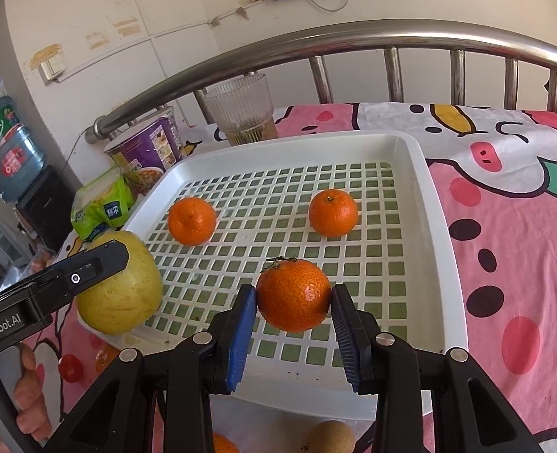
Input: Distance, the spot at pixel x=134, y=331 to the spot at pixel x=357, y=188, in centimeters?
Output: 23.8 cm
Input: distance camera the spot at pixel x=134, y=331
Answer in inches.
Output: 7.1 in
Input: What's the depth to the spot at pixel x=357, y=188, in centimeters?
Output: 22.2 cm
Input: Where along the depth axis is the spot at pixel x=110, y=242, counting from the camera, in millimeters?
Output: 121 mm
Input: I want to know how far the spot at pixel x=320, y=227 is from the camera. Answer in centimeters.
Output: 18.3 cm
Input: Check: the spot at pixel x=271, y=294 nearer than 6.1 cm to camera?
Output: no
